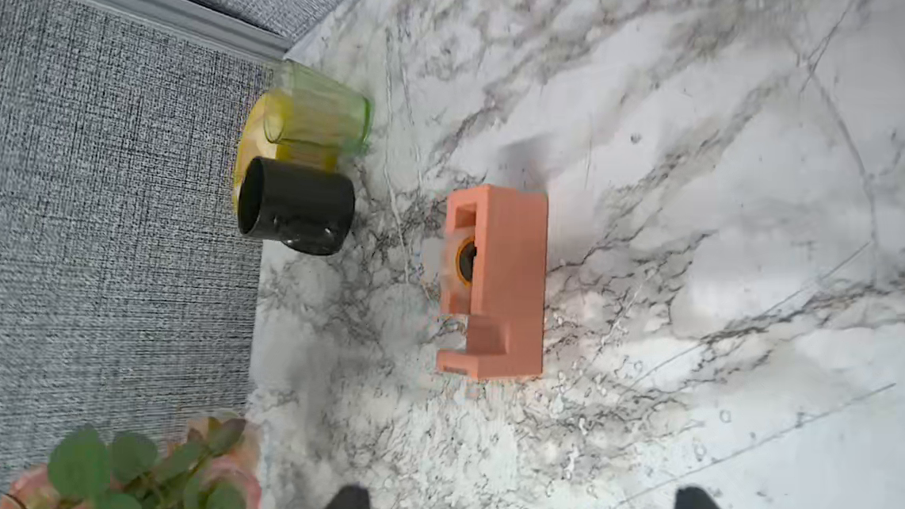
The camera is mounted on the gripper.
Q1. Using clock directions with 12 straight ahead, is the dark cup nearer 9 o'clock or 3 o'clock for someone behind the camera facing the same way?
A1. 9 o'clock

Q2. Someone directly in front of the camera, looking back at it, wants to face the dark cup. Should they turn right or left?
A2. right

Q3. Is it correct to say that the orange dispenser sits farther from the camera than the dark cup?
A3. no

